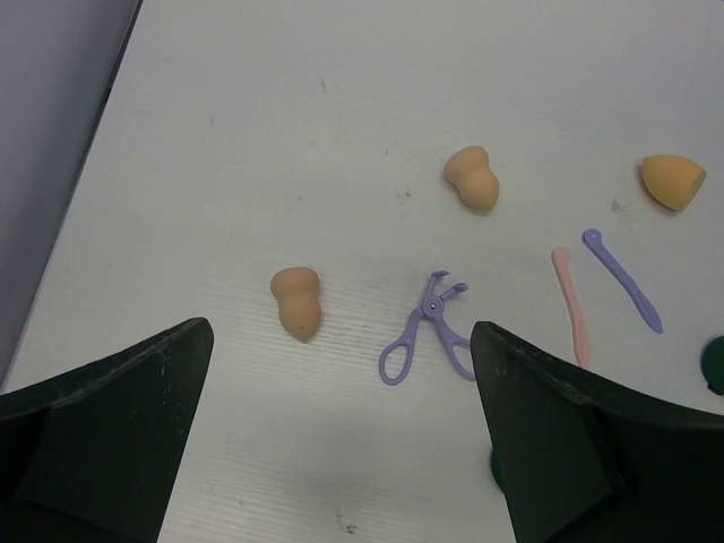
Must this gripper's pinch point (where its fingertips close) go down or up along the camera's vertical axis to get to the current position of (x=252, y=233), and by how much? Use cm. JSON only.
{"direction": "up", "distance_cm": 5.7}

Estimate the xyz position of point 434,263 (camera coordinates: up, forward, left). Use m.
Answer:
(0.014, 0.378, -0.067)

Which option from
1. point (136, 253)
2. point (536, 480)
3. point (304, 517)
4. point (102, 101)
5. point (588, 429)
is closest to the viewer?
point (588, 429)

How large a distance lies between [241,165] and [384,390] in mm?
231

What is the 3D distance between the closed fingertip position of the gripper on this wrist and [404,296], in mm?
226

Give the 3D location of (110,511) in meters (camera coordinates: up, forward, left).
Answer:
(-0.047, 0.089, 0.050)

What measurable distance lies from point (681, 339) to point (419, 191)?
0.841ft

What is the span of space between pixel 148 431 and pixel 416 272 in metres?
0.292

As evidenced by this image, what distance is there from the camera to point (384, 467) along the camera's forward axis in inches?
13.31

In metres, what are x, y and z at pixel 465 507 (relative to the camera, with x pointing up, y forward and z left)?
(-0.173, 0.333, -0.083)

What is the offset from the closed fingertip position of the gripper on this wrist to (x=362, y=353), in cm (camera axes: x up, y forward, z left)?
(-4.3, 20.9, -1.0)

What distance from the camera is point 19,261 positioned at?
0.378 meters

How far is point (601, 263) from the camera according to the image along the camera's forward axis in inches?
15.11

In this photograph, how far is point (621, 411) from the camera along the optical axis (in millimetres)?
72

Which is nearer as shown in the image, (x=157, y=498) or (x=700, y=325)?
(x=157, y=498)

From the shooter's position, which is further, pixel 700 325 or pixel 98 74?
pixel 98 74

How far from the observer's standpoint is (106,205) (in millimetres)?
382

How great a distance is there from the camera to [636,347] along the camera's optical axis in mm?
367

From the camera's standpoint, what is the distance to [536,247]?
385 mm

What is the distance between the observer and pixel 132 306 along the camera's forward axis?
1.187 feet

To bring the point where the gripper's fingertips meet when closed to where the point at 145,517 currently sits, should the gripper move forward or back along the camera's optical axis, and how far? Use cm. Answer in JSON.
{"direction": "back", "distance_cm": 4.5}

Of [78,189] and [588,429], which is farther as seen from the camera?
[78,189]

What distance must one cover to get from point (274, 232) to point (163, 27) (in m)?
0.242

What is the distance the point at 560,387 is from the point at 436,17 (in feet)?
1.492

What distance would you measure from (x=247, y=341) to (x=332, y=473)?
12.2 cm

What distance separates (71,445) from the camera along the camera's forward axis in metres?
0.077

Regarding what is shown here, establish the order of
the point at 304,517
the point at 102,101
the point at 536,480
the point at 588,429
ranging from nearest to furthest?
the point at 588,429, the point at 536,480, the point at 304,517, the point at 102,101
